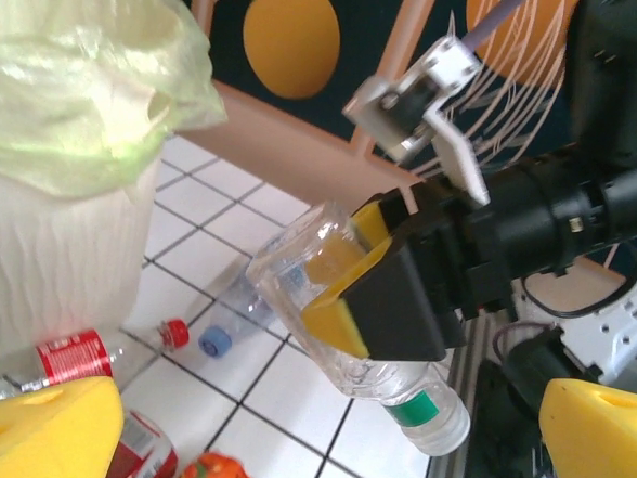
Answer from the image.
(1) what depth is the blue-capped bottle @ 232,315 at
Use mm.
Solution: Somewhere near 516 millimeters.
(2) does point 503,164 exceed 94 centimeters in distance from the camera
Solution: no
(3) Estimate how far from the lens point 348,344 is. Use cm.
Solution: About 20.1 centimeters.
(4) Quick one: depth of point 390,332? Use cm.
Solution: It's roughly 19.3 centimeters from the lens.
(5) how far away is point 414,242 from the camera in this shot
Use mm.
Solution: I'd say 187 millimeters.
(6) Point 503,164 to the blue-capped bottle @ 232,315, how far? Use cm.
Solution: Close to 47.3 centimeters.
